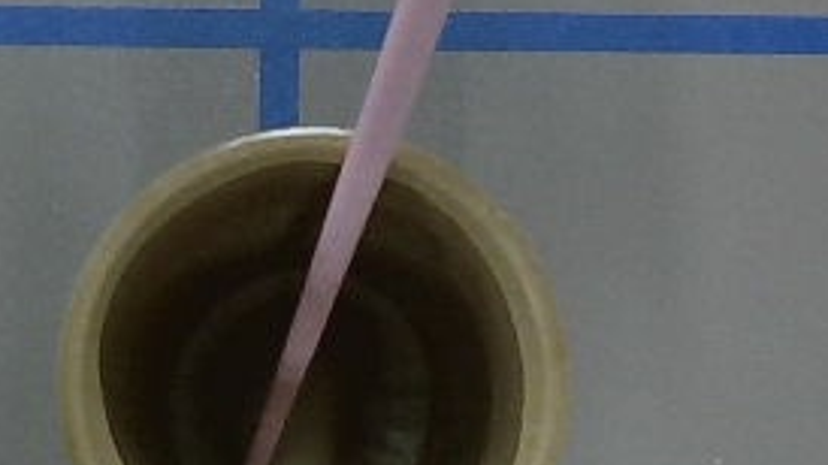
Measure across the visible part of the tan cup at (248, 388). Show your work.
Actual span ≈ 8.0 cm
Endpoints: (61, 388), (563, 388)
Span in the image = 563 - 61 = 502 px
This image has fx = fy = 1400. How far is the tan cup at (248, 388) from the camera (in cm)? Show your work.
Distance from the camera = focal length * actual span / span in the image = 1400 * 8.0 / 502 = 22.3 cm
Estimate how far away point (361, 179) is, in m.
0.215
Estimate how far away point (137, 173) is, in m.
0.351
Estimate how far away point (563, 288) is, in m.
0.352
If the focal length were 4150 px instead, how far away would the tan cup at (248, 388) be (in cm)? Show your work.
Distance from the camera = focal length * actual span / span in the image = 4150 * 8.0 / 502 = 66.1 cm
